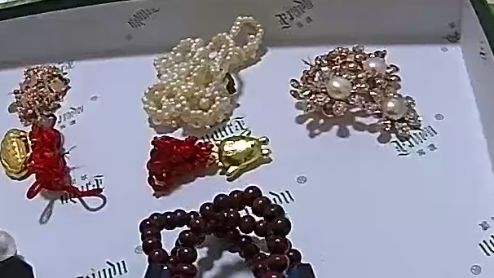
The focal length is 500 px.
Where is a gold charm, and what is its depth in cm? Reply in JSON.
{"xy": [240, 154], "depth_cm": 17.6}
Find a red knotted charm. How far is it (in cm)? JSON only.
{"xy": [178, 161], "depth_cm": 17.5}
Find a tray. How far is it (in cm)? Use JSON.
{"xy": [431, 235], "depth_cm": 14.5}
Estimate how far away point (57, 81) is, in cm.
22.8
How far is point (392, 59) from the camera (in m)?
0.20
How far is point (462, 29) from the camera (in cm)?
19.5
